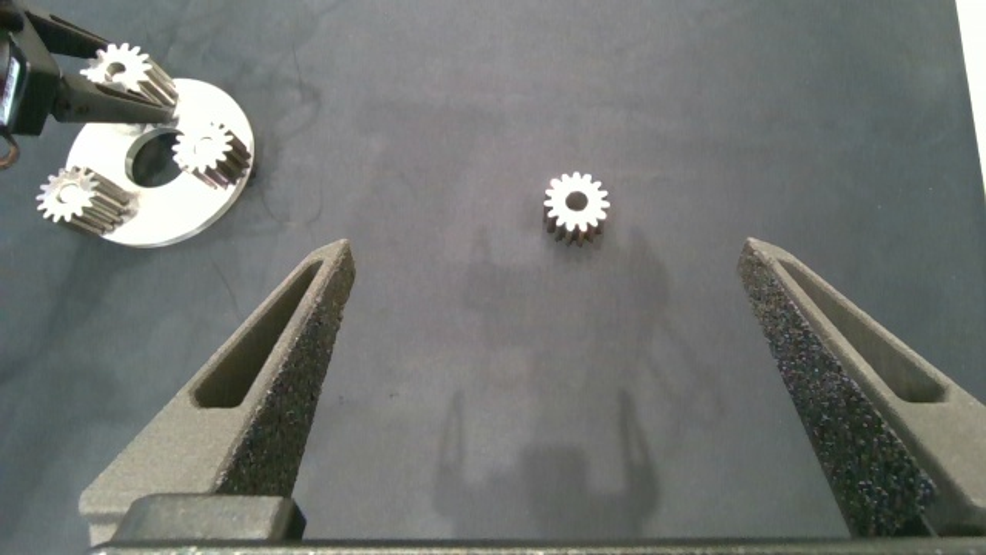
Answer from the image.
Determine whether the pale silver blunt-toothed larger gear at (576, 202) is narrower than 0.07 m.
Yes
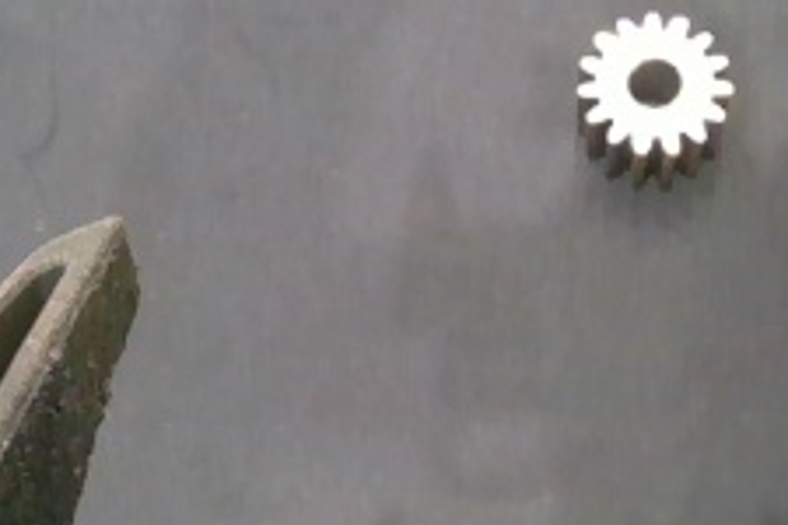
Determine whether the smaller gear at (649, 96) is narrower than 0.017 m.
No
